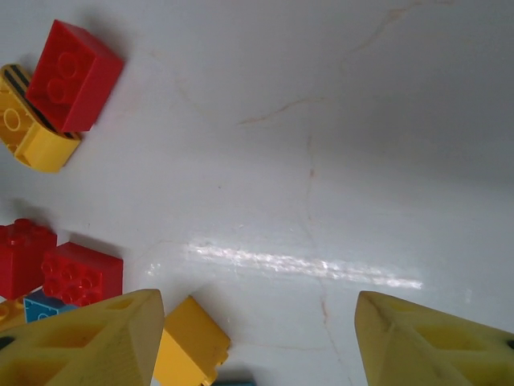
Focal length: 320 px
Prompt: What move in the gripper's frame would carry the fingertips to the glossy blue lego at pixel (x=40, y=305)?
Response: 14.9 cm left; 9.2 cm down; 8.5 cm forward

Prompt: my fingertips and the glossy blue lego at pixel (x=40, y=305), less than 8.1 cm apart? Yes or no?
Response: No

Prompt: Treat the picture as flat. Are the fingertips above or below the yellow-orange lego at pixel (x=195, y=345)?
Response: Above

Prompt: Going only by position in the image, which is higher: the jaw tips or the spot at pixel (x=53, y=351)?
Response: The jaw tips

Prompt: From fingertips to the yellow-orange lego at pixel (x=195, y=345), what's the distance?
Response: 10.2 cm

